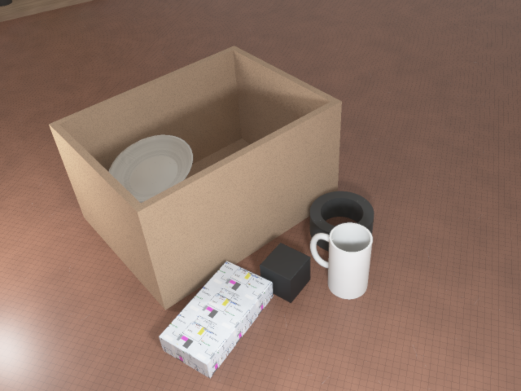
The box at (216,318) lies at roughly 824 millimeters from the camera.
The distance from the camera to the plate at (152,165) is 998 millimeters.
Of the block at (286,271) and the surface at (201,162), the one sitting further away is the surface at (201,162).
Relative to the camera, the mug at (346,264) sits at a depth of 830 millimeters.
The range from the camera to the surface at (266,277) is 883 millimeters.
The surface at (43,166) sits 1203 millimeters from the camera.
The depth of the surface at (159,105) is 1040 millimeters.
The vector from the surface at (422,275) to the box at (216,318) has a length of 352 millimeters.
